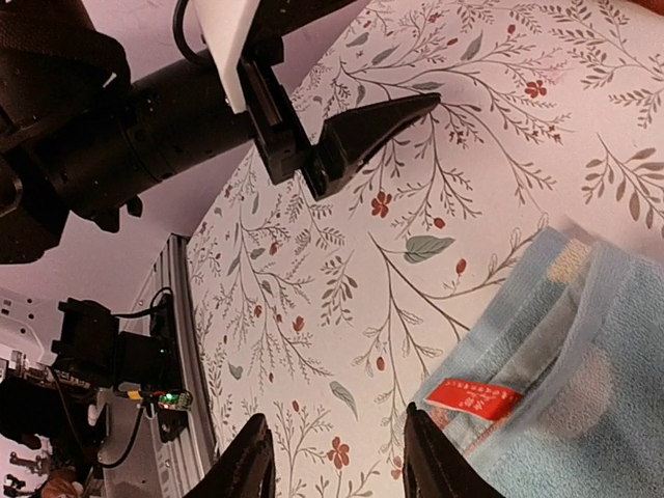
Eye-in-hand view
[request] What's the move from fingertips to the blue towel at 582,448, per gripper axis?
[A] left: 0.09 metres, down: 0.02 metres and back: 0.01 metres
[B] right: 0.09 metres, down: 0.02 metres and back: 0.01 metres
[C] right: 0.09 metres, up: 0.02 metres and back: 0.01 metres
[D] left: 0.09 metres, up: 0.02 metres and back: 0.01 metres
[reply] B
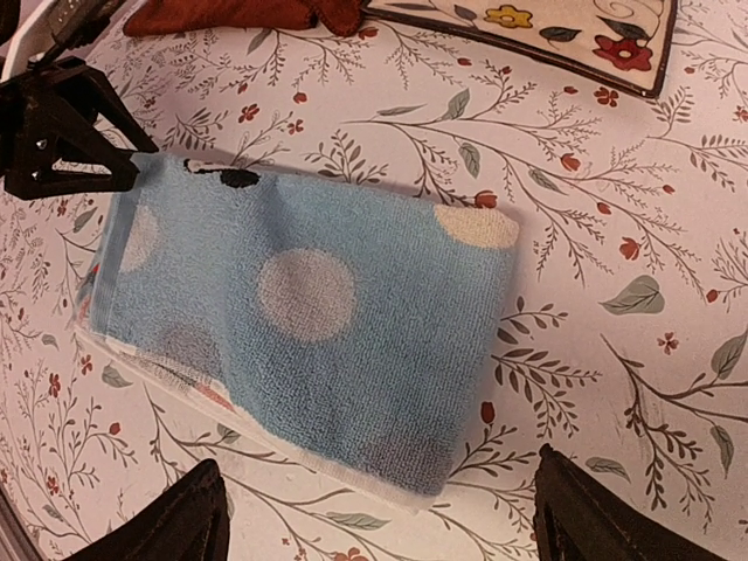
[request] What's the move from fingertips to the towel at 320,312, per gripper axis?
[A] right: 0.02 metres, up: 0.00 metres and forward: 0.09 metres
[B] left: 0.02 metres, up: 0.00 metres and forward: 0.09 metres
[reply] B
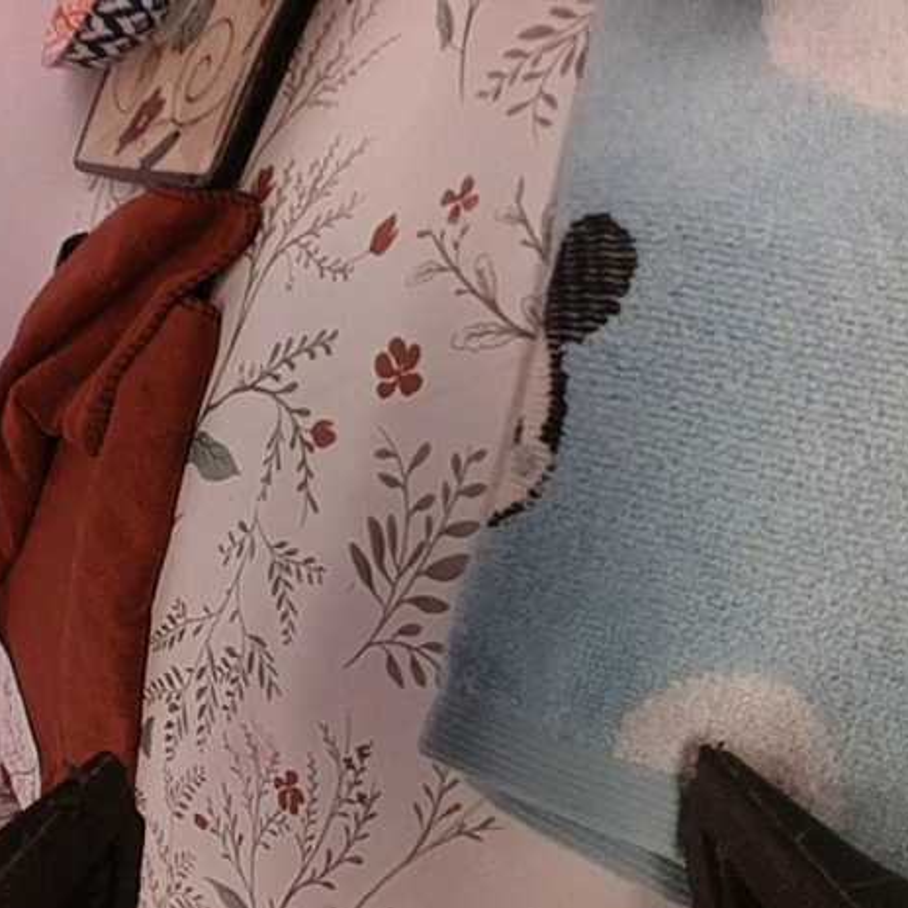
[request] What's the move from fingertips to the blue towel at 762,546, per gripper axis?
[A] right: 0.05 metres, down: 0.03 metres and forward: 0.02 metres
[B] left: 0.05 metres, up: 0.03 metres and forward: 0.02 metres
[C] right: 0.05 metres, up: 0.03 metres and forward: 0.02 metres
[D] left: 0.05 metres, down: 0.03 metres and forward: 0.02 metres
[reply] C
